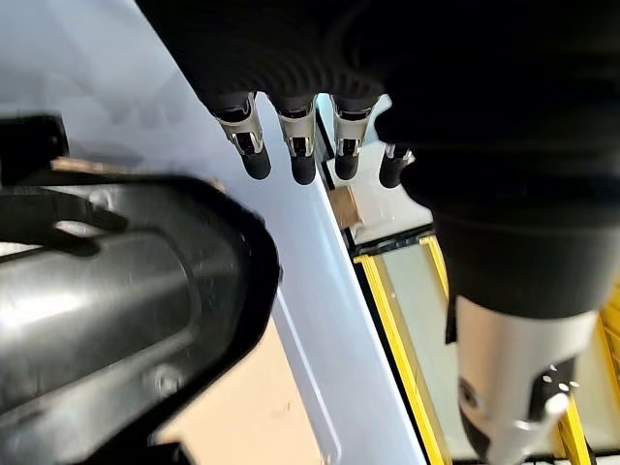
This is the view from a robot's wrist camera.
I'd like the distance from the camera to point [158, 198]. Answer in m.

Depth: 0.143 meters.

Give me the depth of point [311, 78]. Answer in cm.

That's 7.0 centimeters.

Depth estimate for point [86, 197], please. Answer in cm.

It's about 12.2 centimeters away.

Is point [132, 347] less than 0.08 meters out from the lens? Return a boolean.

False

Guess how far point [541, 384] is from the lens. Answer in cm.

About 6.1 centimeters from the camera.

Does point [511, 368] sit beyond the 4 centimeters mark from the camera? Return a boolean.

True

